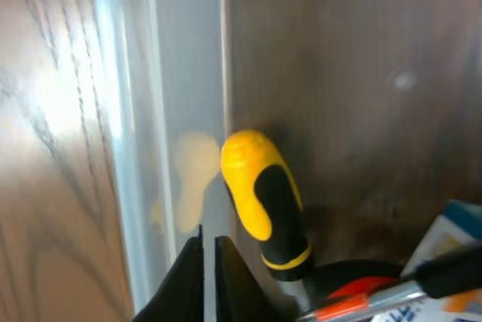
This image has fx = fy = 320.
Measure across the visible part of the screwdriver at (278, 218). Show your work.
True size ≈ 2.7 cm
Endpoints: (248, 230), (302, 209)
Apparent size = √((302 − 248)² + (230 − 209)²) = 58 px
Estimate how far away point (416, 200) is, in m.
0.16
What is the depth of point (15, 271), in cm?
21.0
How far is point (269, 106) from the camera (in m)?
0.16
